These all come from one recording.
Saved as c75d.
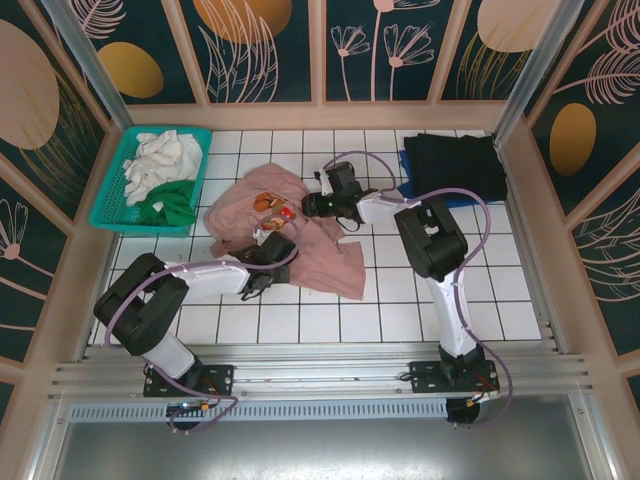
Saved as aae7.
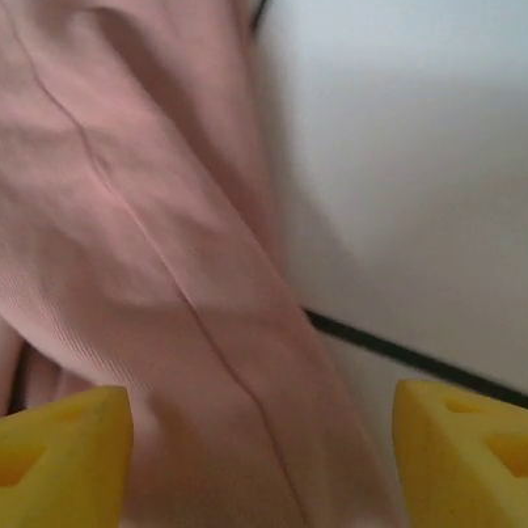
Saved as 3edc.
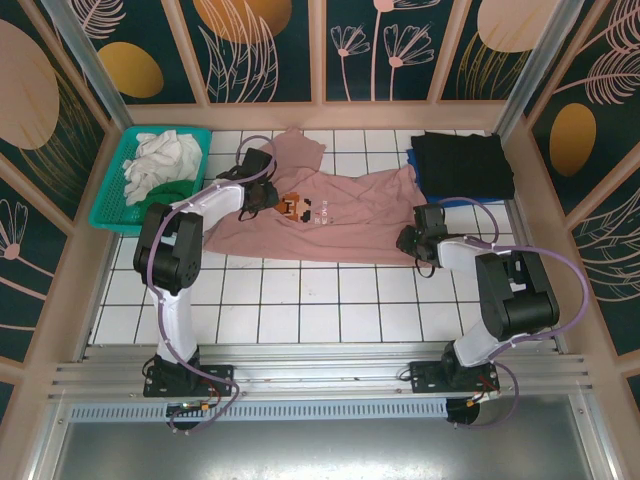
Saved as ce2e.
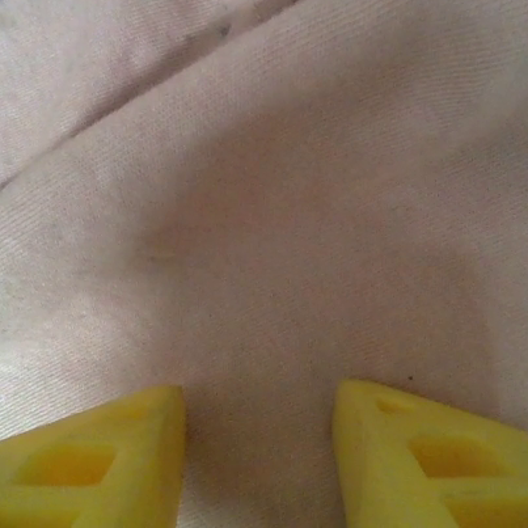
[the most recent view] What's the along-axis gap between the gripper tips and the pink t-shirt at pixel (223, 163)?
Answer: 25 millimeters
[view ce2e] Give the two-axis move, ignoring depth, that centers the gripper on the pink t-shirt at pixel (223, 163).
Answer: 7 millimeters left and 38 millimeters up
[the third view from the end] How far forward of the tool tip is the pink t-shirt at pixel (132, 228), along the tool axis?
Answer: 47 millimeters
